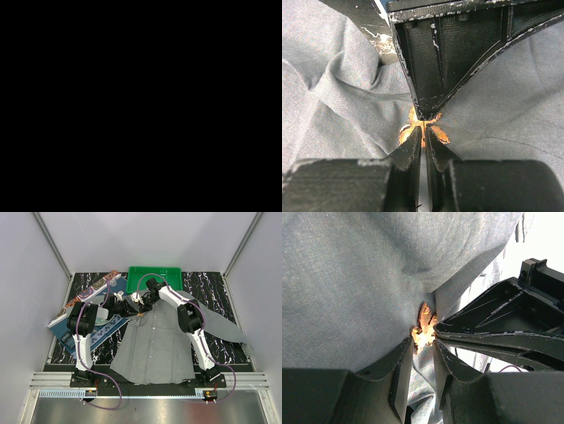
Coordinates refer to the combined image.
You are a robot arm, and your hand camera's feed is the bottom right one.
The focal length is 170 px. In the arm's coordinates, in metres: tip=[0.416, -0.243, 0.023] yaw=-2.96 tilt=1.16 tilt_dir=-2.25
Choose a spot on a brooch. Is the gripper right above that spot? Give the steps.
Brooch: at (423, 327)
Spot straight below the gripper: (414, 340)
Offset right in the image ~ 0.013 m
Offset up in the image ~ 0.009 m
Image right, in the arm's axes = (cos(yaw), sin(yaw)) = (cos(-2.96), sin(-2.96)) = (-0.984, -0.181)
Image up, in the arm's axes = (-sin(yaw), cos(yaw)) = (0.181, -0.984)
Move = offset right * image right + offset up * image up = 0.013 * (-0.984, -0.181) + 0.009 * (0.181, -0.984) = (-0.011, -0.011) m
Goal = tip + move = (0.416, -0.243) + (-0.011, -0.011) = (0.405, -0.254) m
Length of the move = sqrt((-0.011)**2 + (-0.011)**2) = 0.016 m
Lined up (within 0.02 m)? 0.016 < 0.02, so yes
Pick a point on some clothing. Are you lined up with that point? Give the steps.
Clothing: at (348, 291)
Spot straight below the gripper: (414, 340)
Offset right in the image ~ -0.063 m
Offset up in the image ~ 0.046 m
Image right, in the arm's axes = (cos(yaw), sin(yaw)) = (cos(-2.96), sin(-2.96)) = (-0.984, -0.181)
Image up, in the arm's axes = (-sin(yaw), cos(yaw)) = (0.181, -0.984)
Move = offset right * image right + offset up * image up = -0.063 * (-0.984, -0.181) + 0.046 * (0.181, -0.984) = (0.070, -0.034) m
Goal = tip + move = (0.416, -0.243) + (0.070, -0.034) = (0.486, -0.277) m
Length of the move = sqrt(0.070**2 + (-0.034)**2) = 0.078 m
Lined up (within 0.02 m)? 0.078 >= 0.02, so no
